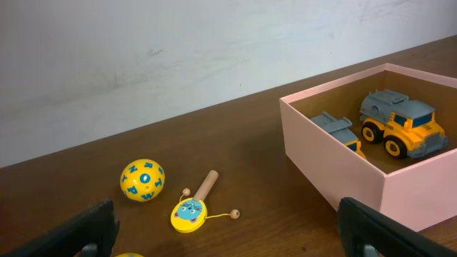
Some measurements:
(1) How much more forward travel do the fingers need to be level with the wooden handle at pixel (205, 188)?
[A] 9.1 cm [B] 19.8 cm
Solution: B
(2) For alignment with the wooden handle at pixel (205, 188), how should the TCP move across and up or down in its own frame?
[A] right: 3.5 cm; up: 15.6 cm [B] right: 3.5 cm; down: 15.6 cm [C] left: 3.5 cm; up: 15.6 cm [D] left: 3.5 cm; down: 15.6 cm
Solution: D
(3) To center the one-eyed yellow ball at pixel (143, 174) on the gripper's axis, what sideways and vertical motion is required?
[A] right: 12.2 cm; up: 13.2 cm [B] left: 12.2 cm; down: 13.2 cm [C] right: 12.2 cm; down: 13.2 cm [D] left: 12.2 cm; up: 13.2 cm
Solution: B
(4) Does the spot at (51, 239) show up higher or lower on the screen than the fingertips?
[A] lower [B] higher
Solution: A
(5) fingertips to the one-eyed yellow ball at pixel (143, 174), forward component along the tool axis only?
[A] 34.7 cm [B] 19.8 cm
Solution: B
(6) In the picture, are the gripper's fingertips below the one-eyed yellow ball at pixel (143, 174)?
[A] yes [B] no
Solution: A
